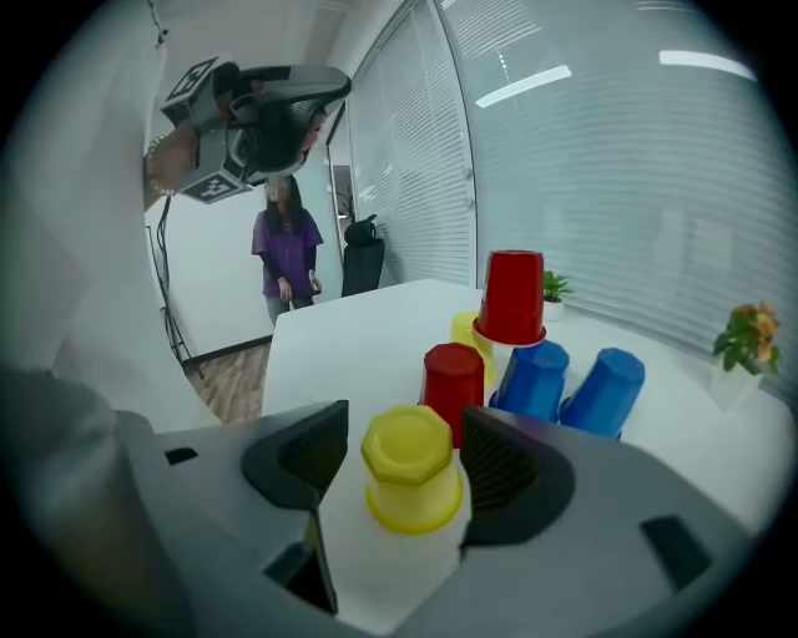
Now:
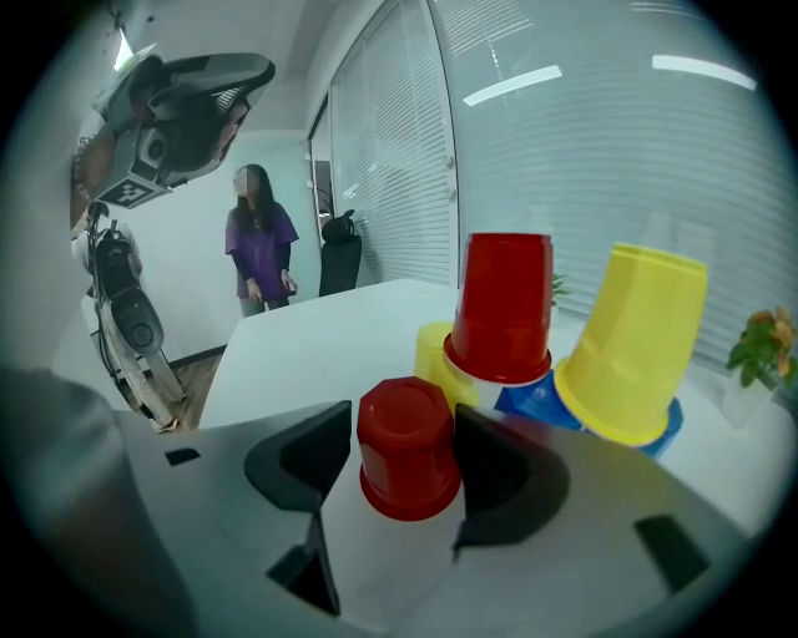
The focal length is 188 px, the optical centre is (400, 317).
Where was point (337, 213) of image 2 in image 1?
[358, 217]
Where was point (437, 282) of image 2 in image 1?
[455, 282]
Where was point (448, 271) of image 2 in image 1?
[466, 272]
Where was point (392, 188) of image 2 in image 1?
[411, 192]
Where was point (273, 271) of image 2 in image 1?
[301, 271]
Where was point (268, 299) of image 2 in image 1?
[295, 298]
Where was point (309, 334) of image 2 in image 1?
[345, 328]
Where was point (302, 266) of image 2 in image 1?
[325, 267]
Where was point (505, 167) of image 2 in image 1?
[518, 172]
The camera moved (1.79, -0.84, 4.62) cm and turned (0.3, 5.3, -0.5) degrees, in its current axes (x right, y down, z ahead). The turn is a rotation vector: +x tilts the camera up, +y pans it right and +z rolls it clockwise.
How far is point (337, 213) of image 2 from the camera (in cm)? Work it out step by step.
Match in image 1: (358, 217)
Lens distortion: too large to triangulate
Depth ≈ 123.1 cm
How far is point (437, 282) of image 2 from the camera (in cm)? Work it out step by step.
Match in image 1: (455, 282)
Lens distortion: small
With the camera's turn undone = (455, 282) rotated by (-0.3, -5.3, 0.5) degrees = (437, 284)
Shift in y = 284 - 282 = 2 px, too small to triangulate
Depth ≈ 62.7 cm
